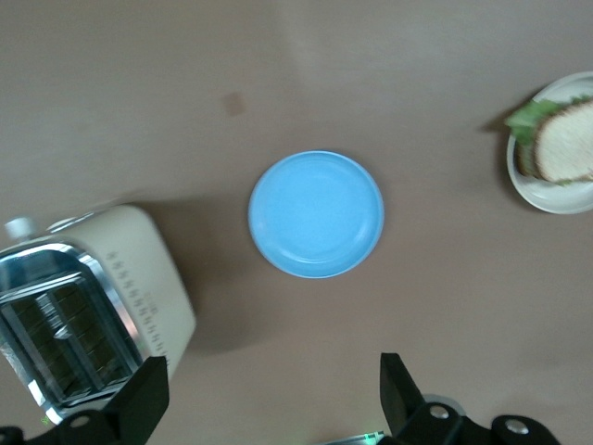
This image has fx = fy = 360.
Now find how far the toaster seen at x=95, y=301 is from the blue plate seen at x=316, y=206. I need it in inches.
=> around 12.5 in
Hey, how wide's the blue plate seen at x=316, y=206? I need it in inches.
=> around 8.0 in
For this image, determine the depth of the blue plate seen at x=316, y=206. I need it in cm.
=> around 55.3 cm
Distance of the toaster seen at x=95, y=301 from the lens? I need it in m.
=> around 0.406 m
